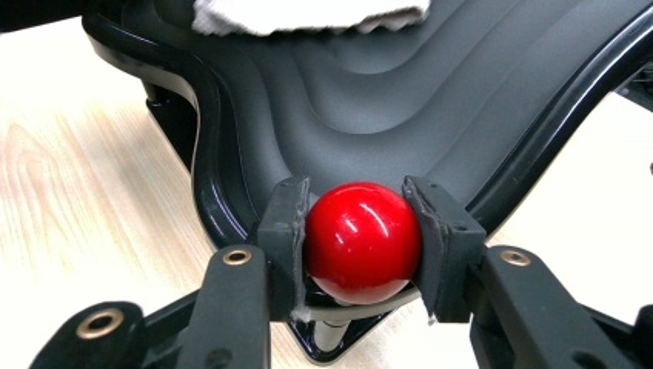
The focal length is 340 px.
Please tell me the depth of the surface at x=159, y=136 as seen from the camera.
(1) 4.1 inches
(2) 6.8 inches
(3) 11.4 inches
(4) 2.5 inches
(3)

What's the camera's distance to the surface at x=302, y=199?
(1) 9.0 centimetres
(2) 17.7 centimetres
(1)

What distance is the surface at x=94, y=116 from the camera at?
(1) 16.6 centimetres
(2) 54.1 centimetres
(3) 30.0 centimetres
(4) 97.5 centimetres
(3)

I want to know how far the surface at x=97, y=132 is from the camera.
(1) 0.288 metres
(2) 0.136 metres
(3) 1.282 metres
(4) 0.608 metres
(1)

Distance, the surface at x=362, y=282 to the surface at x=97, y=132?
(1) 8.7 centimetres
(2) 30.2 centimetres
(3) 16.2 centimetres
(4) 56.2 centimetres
(2)

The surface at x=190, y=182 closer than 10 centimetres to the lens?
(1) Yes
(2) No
(2)

